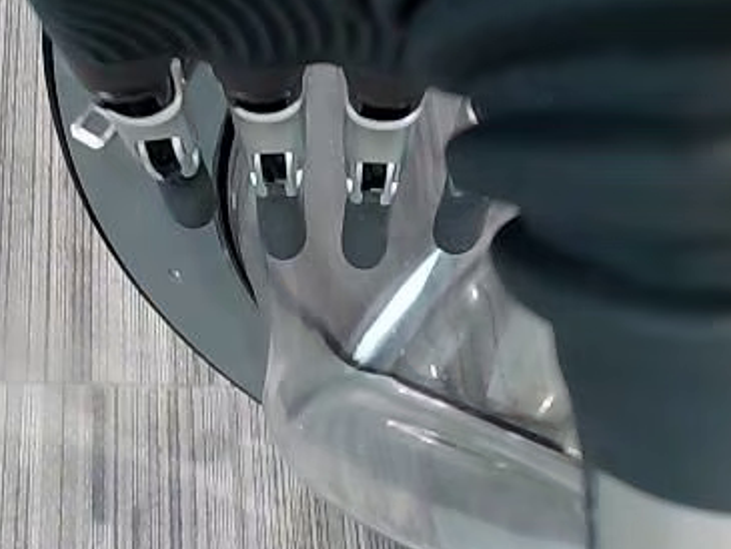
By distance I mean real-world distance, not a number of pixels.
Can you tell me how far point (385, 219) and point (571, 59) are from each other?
0.111 meters

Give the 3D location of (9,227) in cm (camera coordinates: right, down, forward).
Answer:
(-34.3, -4.4, 59.8)

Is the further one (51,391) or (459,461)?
(51,391)

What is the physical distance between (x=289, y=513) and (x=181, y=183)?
0.530 metres

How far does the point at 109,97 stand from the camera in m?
0.115

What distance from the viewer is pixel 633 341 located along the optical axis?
2.55 inches

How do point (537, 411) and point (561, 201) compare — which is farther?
point (537, 411)

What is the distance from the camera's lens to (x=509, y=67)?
64mm

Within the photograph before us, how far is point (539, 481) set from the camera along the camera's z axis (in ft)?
0.668

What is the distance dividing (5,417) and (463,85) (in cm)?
58.4

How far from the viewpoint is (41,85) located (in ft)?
2.207

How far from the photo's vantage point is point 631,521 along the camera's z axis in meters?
0.075

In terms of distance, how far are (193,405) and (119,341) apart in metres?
0.095

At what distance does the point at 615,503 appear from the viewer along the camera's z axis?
7.6cm

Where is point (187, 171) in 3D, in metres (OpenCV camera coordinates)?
(-0.042, -0.024, 0.149)

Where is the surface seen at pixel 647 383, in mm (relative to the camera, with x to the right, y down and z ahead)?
(29, 12, 66)

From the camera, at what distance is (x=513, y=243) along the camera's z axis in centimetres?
7.5

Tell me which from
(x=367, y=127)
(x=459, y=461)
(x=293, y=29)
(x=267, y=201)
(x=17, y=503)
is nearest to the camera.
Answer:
(x=293, y=29)

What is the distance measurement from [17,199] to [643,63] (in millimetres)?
669

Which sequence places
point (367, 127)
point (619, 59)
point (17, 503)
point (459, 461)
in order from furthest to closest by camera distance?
point (17, 503) → point (459, 461) → point (367, 127) → point (619, 59)

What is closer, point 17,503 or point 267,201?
point 267,201

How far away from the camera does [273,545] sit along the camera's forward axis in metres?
0.590
